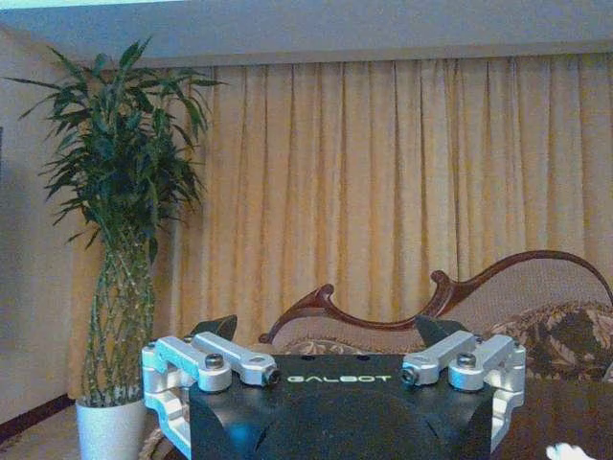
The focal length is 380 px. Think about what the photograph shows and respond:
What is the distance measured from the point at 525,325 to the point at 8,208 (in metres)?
2.721

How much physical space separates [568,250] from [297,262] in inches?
66.16

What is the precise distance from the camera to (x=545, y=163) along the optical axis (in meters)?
2.370

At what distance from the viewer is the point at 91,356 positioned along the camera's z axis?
180.9 centimetres

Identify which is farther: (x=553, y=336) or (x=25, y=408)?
(x=25, y=408)

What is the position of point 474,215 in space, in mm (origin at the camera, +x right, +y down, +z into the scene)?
(1060, -125, 2396)

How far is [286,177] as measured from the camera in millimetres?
2519

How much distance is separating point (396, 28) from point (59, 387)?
305.8 centimetres

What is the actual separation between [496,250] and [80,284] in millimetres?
2774

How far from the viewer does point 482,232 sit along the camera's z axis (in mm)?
2403

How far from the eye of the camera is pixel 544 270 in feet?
5.876

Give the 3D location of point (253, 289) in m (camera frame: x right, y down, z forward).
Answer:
(-0.364, 0.367, 2.509)

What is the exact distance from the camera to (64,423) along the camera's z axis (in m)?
2.286

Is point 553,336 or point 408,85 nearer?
point 553,336

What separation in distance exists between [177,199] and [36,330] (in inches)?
47.83

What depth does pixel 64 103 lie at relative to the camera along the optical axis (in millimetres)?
2041

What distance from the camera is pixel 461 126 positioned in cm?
242.8

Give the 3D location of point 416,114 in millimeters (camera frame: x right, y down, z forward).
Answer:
(699, -779, 2438)

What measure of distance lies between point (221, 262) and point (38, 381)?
1.336 meters

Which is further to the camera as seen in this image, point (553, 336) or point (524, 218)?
point (524, 218)

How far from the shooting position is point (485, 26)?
202.1 centimetres
